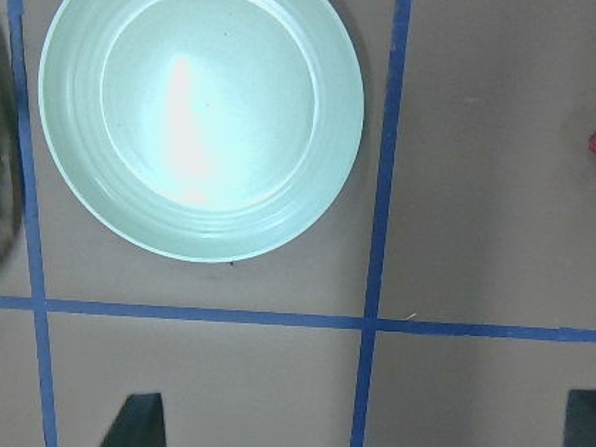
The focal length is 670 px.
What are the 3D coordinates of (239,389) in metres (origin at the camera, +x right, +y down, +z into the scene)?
(-0.044, 0.124, 0.496)

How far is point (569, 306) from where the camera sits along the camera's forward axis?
46.5cm

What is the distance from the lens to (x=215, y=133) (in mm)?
429

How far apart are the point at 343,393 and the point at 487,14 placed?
281 millimetres

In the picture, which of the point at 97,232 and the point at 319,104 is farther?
the point at 97,232

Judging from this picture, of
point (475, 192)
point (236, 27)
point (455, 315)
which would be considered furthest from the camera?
point (455, 315)

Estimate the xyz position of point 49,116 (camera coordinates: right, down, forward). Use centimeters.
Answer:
(-15.1, -6.5, 41.1)

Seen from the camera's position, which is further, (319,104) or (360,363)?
(360,363)

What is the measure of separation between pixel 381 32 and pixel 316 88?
53 mm

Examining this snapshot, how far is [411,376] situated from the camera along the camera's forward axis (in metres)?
0.487

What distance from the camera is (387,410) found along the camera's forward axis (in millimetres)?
498

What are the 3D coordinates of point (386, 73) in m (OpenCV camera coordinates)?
(0.055, -0.094, 0.418)

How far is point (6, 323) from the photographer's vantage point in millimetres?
485

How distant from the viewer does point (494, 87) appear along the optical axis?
419mm

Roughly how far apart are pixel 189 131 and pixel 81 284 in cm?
13.8

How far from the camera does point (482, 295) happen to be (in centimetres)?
46.5

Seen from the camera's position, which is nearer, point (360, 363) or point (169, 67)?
point (169, 67)

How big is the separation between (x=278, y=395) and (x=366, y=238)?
5.51 inches

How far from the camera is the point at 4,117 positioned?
0.437m

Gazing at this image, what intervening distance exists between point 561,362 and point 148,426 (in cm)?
41.9

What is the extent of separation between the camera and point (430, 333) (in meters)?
0.476

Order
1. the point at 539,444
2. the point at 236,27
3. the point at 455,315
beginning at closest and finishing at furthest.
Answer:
the point at 236,27 < the point at 455,315 < the point at 539,444

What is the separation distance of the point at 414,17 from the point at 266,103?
0.104m
